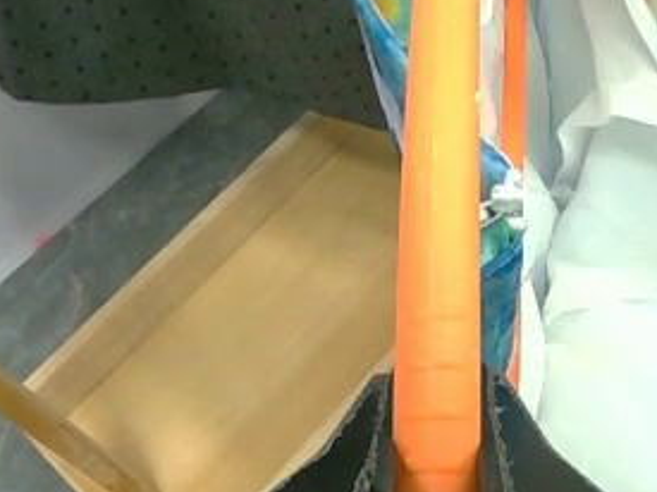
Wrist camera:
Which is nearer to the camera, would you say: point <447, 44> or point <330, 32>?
point <447, 44>
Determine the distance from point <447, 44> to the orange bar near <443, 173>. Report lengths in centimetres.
2.4
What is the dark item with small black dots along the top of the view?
It is a piece of dark grey-green dotted fabric.
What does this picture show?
A close-up view from a gripper shows an orange bar in front of a shallow wooden tray or drawer, with dotted dark cloth, blue patterned fabric and white material around it.
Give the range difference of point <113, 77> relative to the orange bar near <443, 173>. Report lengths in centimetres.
58.0
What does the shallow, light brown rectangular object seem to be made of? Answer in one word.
Wood
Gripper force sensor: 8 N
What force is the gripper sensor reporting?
8 N
